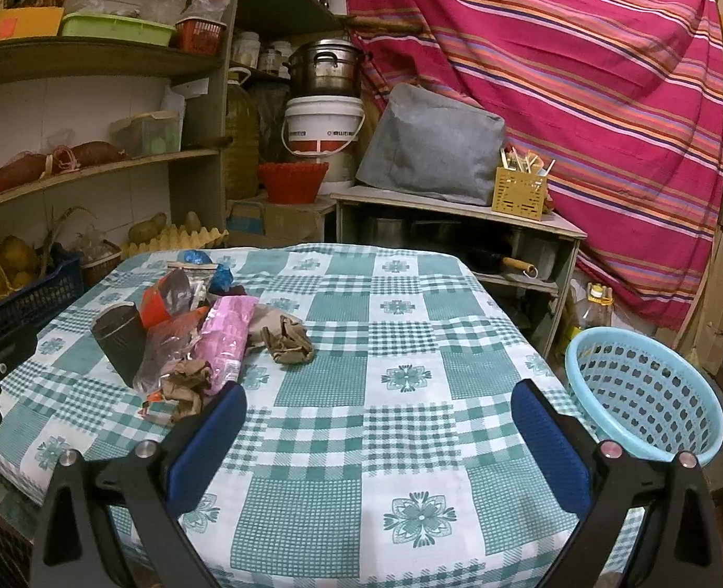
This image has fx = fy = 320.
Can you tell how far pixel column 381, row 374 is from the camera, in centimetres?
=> Roughly 31.2cm.
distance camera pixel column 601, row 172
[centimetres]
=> Roughly 91.4cm.
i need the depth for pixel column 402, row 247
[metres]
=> Roughly 1.068m.
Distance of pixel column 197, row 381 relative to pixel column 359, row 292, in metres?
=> Roughly 0.290m.
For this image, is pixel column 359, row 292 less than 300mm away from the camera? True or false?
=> False.
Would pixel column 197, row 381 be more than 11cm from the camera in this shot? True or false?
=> True.
